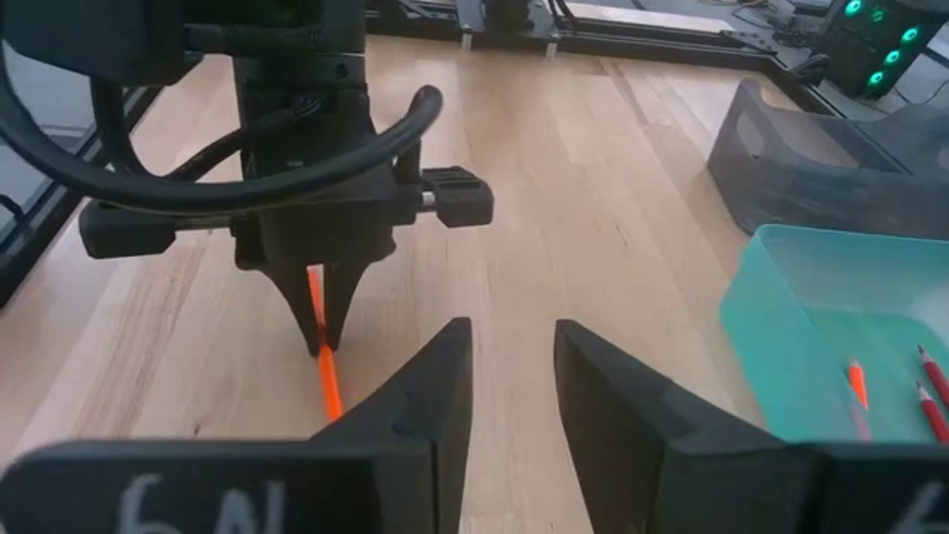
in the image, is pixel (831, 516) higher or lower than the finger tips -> Lower.
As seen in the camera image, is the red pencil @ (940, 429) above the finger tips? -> No.
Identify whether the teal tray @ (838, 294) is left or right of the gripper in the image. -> Right.
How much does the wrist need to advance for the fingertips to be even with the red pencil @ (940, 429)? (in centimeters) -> About 14cm.
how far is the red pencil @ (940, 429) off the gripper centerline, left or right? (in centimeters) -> 27cm to the right.
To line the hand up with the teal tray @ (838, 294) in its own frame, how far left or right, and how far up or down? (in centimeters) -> 25cm to the right / 9cm down.
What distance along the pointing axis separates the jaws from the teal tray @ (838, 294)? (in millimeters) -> About 220mm.
